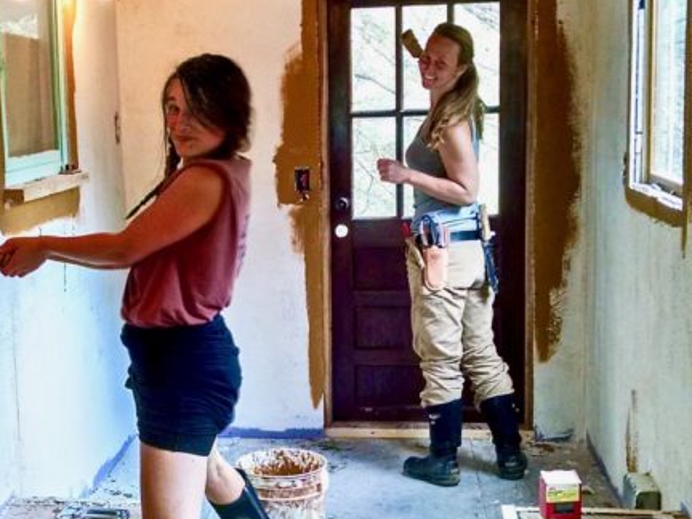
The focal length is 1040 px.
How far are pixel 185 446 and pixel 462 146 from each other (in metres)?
1.66

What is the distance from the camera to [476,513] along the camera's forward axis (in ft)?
12.0

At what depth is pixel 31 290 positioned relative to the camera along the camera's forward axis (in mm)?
3147

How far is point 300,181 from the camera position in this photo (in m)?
4.18

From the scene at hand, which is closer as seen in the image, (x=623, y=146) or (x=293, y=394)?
(x=623, y=146)

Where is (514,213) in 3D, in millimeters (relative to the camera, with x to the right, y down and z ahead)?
(673, -184, 4244)

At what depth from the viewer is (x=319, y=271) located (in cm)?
425

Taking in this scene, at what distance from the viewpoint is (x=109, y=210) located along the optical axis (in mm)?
4018

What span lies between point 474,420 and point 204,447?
228 centimetres

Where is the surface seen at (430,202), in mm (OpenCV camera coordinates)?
(293, -201, 3698)

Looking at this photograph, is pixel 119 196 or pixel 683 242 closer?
pixel 683 242

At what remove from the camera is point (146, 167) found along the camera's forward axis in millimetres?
4255

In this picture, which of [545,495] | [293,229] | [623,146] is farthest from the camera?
[293,229]

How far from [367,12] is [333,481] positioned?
6.05 feet

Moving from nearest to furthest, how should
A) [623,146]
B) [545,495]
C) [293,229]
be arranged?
1. [545,495]
2. [623,146]
3. [293,229]

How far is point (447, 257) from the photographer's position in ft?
12.2

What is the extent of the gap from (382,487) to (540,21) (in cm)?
186

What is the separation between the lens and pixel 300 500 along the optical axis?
314 cm

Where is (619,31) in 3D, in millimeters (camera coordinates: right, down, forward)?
(936, -788, 3667)

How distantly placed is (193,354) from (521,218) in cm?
222

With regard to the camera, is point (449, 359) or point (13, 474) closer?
point (13, 474)

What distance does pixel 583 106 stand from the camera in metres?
4.07

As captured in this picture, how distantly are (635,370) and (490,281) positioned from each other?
2.02 feet
